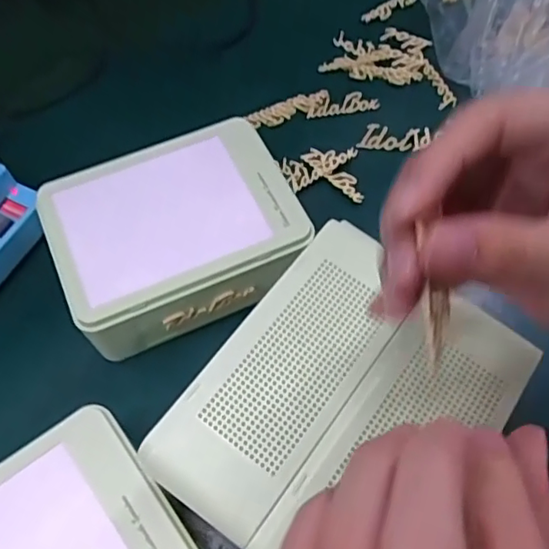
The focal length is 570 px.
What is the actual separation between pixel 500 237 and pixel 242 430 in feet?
0.393

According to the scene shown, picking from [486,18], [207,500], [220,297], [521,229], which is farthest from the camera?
[486,18]

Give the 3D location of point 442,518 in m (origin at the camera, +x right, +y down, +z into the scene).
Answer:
(0.036, 0.052, 0.122)

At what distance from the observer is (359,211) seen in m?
0.388

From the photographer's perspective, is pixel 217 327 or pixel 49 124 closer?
pixel 217 327

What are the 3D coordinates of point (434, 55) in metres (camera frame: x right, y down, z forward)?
(0.126, -0.173, 0.454)

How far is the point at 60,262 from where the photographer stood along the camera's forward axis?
0.316m

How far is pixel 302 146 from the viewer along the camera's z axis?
0.415 metres

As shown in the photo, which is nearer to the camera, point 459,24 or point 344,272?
point 344,272

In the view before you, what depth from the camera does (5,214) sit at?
35.8 centimetres

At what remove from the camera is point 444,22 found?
0.480m

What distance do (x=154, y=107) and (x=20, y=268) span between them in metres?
0.230

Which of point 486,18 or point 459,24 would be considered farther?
point 459,24

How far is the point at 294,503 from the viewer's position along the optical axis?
207 mm

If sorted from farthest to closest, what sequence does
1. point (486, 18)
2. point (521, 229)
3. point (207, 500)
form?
point (486, 18) → point (207, 500) → point (521, 229)

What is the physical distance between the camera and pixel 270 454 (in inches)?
8.49

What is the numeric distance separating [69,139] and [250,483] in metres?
0.399

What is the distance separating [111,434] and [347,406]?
0.385 feet

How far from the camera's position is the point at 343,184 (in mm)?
396

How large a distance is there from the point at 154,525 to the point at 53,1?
1.424 ft

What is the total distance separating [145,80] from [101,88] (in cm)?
3.9

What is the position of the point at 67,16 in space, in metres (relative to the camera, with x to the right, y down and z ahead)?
(-0.177, -0.221, 0.490)

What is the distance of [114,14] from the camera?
502mm
